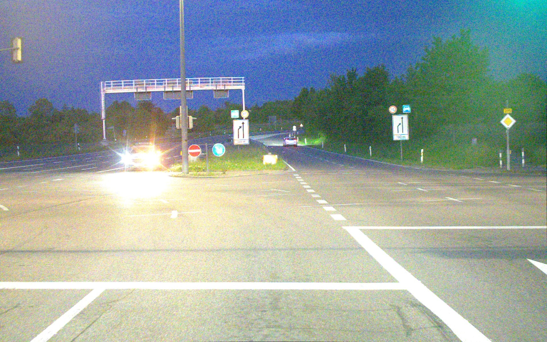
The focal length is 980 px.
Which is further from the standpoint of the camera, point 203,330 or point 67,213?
point 67,213

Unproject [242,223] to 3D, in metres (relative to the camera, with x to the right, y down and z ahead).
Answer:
(-0.57, 1.09, 19.06)

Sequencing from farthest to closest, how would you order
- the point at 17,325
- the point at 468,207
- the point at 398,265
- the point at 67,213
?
the point at 468,207
the point at 67,213
the point at 398,265
the point at 17,325

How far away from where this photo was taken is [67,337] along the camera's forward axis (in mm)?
7949

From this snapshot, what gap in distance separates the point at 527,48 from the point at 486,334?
43.7 meters

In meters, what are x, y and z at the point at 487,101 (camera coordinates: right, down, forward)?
(16.17, -4.95, 72.96)

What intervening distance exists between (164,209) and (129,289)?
12955 mm

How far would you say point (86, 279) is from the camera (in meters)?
11.3

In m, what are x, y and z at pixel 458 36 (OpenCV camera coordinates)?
(14.48, -10.12, 75.71)

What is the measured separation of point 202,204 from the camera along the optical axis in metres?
25.7

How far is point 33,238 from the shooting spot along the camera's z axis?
1626 cm

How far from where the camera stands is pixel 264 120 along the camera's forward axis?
7861cm

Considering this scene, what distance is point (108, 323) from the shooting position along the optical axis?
8.48 metres

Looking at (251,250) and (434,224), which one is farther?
(434,224)

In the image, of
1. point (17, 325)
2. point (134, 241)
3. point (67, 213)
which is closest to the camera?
point (17, 325)

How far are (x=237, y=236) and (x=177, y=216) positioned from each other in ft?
16.8

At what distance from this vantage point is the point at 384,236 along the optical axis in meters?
16.6

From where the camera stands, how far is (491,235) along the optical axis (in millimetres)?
16684

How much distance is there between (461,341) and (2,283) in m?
5.55

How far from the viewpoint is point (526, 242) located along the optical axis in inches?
619

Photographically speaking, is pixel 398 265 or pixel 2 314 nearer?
pixel 2 314

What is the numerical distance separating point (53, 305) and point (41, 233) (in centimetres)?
791

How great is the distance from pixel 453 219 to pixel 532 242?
5.01 meters
